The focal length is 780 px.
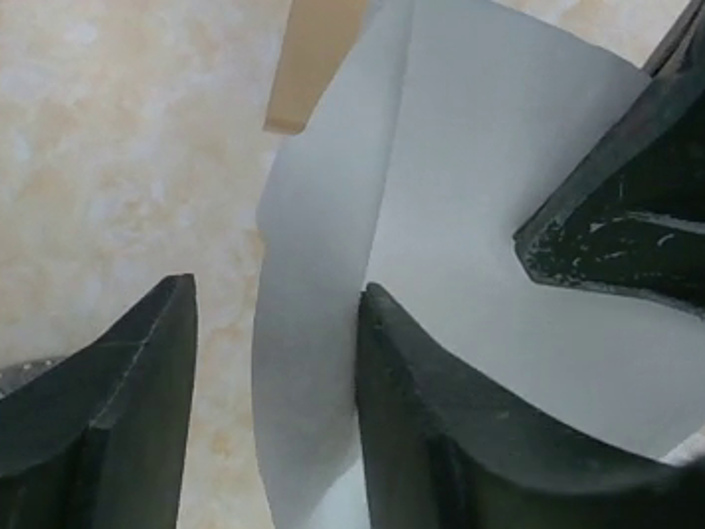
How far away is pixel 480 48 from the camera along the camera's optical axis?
138 mm

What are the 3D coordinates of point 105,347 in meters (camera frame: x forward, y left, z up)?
(0.105, 0.034, -0.011)

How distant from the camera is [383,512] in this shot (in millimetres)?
111

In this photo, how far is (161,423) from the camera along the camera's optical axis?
108 mm

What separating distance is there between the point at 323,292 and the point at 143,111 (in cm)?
33.5

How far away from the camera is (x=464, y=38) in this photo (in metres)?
0.14

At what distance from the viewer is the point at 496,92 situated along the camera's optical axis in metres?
0.14

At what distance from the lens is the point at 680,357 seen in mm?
174

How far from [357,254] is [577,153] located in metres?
0.05

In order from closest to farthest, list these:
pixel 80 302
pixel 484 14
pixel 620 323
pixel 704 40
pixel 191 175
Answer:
pixel 704 40 → pixel 484 14 → pixel 620 323 → pixel 80 302 → pixel 191 175

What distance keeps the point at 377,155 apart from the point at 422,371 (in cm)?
5.5

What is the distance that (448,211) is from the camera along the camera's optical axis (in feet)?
0.53

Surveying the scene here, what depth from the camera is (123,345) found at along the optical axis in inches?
4.16

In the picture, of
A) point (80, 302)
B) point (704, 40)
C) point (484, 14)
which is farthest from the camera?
point (80, 302)

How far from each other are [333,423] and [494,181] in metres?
0.06

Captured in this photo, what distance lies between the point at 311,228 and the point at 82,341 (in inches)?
12.11

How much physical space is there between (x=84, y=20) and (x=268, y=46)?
4.50 inches

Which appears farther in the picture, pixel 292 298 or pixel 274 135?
pixel 274 135

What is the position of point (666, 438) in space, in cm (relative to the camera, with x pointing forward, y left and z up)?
(17.9, -6.8, -3.7)

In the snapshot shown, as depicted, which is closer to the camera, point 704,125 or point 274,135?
point 704,125

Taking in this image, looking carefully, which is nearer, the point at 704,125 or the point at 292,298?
the point at 704,125

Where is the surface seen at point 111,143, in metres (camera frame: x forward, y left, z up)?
(0.438, 0.141, 0.070)

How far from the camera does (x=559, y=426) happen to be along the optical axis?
8.5 centimetres
